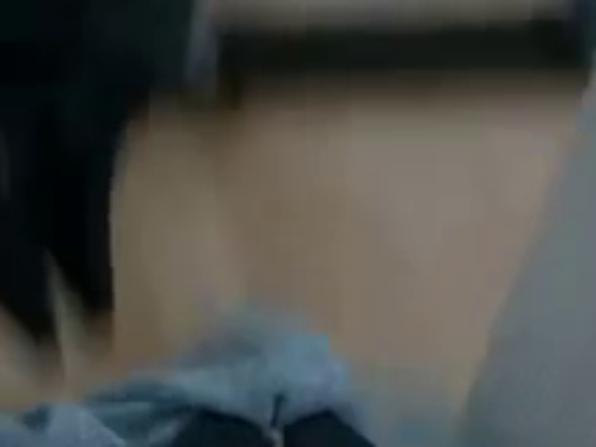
far object point 248,46 vs point 459,262: point 248,46
farther from camera (point 170,268 vs point 403,63): point 403,63
camera depth of point 515,406 (inches): 10.7
closest between point 448,71 and point 220,139: point 220,139
distance between point 170,268 and point 459,262 (inches): 6.0
